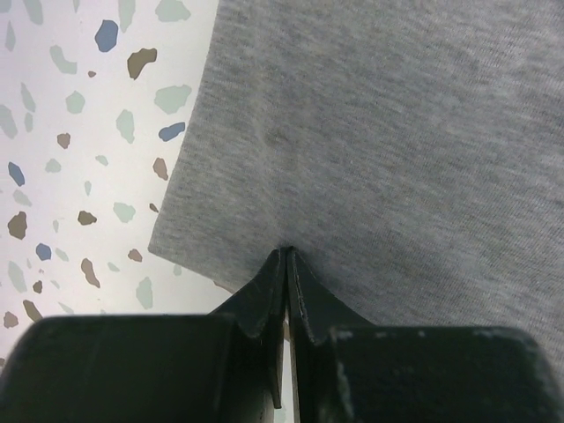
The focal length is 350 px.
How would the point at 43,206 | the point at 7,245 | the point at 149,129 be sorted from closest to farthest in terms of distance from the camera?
the point at 149,129 < the point at 43,206 < the point at 7,245

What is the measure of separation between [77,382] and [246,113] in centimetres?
12.9

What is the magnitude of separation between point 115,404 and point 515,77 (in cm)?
12.9

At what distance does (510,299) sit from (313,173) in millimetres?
84

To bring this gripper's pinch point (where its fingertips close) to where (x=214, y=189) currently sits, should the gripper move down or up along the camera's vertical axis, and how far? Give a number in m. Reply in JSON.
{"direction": "up", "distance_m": 0.031}

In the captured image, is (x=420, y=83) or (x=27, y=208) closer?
(x=420, y=83)

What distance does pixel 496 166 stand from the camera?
114 millimetres

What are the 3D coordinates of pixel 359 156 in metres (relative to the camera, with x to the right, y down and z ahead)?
(0.026, -0.023, 0.129)

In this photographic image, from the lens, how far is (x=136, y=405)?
2.9 centimetres

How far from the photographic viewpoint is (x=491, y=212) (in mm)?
117

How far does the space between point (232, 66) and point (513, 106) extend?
10.4cm

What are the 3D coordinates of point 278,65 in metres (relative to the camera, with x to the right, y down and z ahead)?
(-0.004, -0.059, 0.134)

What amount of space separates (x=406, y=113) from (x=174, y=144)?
10.2 cm

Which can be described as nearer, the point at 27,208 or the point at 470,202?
the point at 470,202

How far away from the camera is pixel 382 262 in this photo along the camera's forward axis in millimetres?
135

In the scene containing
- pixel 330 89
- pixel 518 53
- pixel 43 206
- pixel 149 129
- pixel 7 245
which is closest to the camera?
pixel 518 53

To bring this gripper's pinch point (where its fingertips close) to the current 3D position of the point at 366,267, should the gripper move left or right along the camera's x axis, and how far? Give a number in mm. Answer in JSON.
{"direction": "right", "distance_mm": 32}

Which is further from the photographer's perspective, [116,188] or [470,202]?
[116,188]

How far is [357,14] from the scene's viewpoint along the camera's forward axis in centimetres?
11.9

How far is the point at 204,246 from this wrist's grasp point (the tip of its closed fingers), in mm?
42

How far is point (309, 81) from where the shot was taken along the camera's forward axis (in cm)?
13.1

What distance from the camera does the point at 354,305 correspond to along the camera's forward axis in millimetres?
146

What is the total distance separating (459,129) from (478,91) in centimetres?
1.3

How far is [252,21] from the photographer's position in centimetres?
13.3

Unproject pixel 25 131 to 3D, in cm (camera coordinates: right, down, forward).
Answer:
(-15.2, -4.9, 19.7)

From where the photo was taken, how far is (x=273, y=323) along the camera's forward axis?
7.3cm

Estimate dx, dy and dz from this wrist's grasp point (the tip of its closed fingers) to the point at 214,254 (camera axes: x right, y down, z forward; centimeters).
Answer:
(-3.4, 0.0, 1.7)
